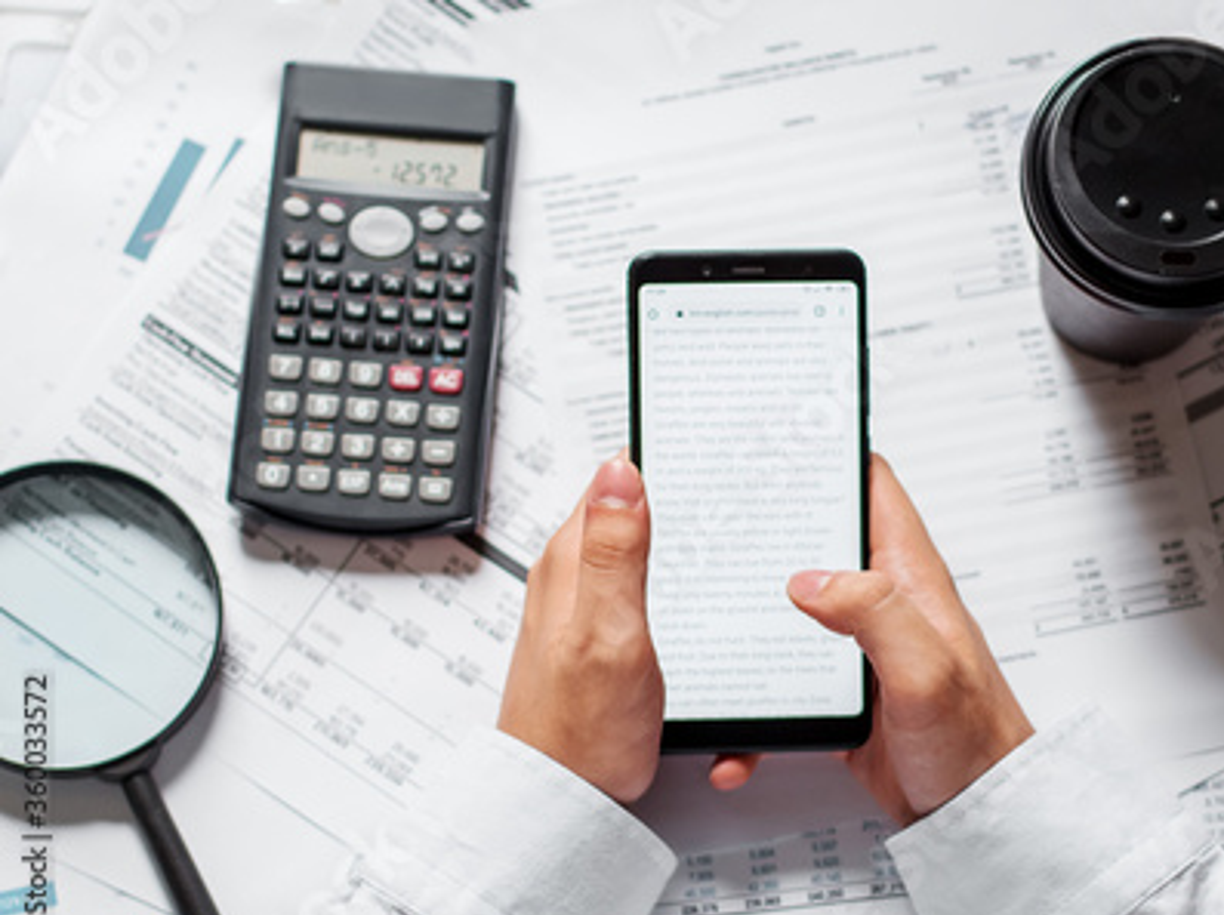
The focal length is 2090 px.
Q1. Check whether the width of the scientific calculator is under 20 centimetres. Return a boolean.
A1. True

Q2. How big is the smartphone along its longest side? Round it. Don't use digits.
A2. Fifteen centimetres

Q3. Edge to edge, how wide is the smartphone? Round it. Don't use digits.
A3. Seven centimetres

Q4. Give the true size of the scientific calculator along its longest axis. Round it. Don't use digits.
A4. Fourteen centimetres

